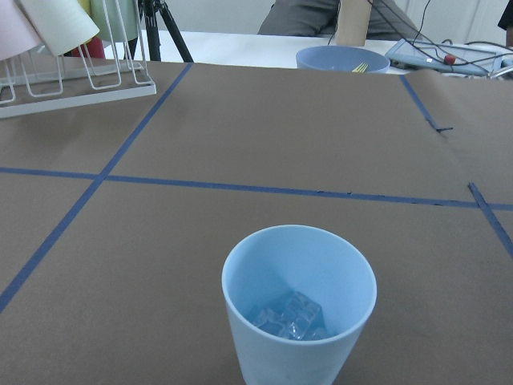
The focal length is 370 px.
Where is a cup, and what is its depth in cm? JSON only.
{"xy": [307, 260], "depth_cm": 22.4}
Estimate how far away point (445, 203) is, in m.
0.380
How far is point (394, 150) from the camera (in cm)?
46.6
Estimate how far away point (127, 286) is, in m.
0.285
